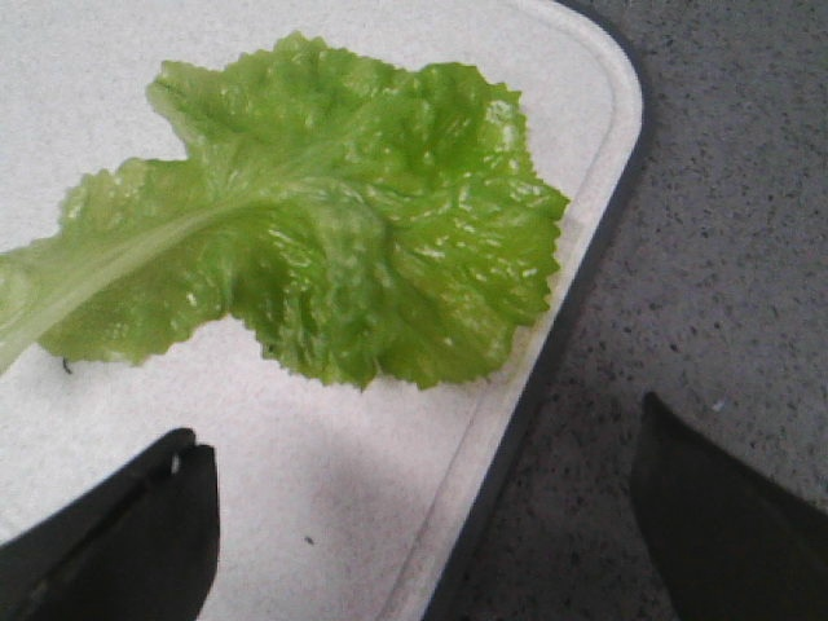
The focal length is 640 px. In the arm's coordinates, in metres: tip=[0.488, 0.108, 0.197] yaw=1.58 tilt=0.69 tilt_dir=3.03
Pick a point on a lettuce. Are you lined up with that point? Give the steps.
Lettuce: pixel (357, 207)
Where the gripper would land, going straight down: (401, 486)
Error right in the image ≈ -0.013 m
Error up in the image ≈ 0.071 m
Image right, in the arm's axes = (cos(yaw), sin(yaw)) = (cos(1.58), sin(1.58)) = (-0.009, 1.000)
Image up, in the arm's axes = (-sin(yaw), cos(yaw)) = (-1.000, -0.009)
Move = error right × image right + error up × image up = -0.013 × (-0.009, 1.000) + 0.071 × (-1.000, -0.009) = (-0.071, -0.014) m
Goal = tip + move = (0.488, 0.108) + (-0.071, -0.014) = (0.417, 0.094) m
Distance to move = √((-0.071)² + (-0.014)²) = 0.072 m
Lined up (within 0.02 m)? 0.072 ≥ 0.02, so no
